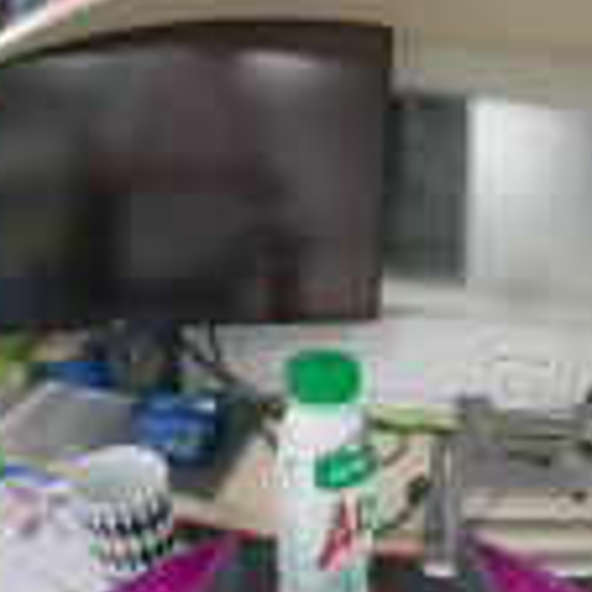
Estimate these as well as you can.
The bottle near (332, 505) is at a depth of 24.1 cm.
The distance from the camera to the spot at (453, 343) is 50.9 cm.
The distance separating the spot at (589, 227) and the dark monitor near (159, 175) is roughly 47.5 cm.
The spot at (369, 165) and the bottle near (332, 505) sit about 33.0 cm from each other.
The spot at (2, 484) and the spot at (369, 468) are 38.4 cm apart.
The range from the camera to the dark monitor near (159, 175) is 44.1 cm.
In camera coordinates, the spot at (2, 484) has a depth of 37.3 cm.
